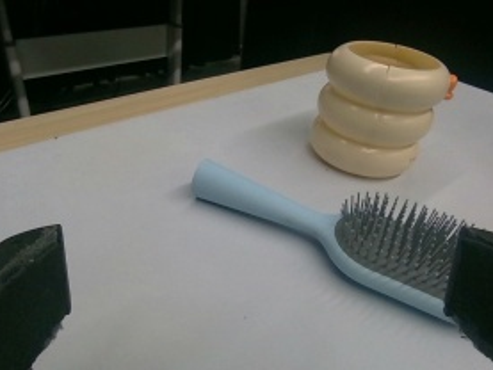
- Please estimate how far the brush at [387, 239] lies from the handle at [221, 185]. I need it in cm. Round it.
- The handle at [221, 185] lies at a distance from the brush at [387, 239] of about 12 centimetres.
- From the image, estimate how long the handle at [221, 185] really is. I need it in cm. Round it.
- A ruler laid along the handle at [221, 185] would read about 10 centimetres.
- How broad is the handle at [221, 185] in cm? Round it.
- A gripper closing on the handle at [221, 185] needs an opening of about 2 centimetres.
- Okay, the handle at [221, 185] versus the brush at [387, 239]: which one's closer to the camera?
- When the handle at [221, 185] and the brush at [387, 239] are compared by distance to the camera, the closer is the brush.
